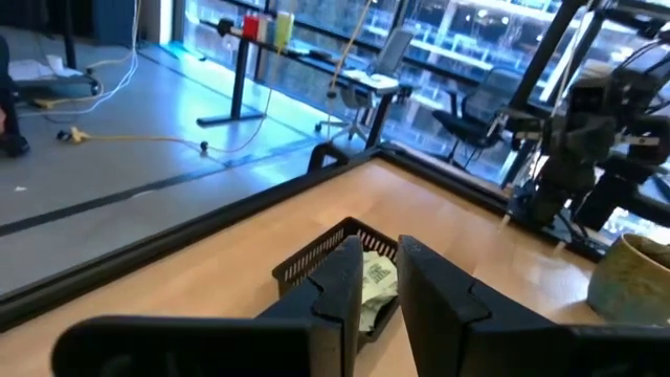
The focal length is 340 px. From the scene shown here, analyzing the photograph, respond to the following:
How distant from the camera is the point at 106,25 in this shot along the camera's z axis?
3296mm

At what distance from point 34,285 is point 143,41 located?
484.0cm

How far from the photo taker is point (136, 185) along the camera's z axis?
180.4 cm

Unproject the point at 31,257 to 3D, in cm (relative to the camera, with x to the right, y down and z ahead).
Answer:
(-115.4, 24.4, 126.5)

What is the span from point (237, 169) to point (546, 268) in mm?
1986

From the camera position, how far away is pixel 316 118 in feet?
11.401

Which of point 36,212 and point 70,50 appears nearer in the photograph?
point 36,212

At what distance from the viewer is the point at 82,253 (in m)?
1.332

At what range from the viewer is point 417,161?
0.808 meters

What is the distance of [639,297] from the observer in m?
0.437

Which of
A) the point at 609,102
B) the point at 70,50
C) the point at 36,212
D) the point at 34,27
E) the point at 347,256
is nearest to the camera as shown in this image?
the point at 347,256

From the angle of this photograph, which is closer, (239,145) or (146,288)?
(146,288)

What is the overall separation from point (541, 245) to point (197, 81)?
3.644 m

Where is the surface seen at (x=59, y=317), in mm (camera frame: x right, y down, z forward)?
(-229, 103, 275)

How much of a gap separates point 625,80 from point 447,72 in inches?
107.22

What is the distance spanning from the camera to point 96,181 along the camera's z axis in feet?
5.712

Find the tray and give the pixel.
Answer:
(312,258)

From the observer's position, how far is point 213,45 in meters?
3.852
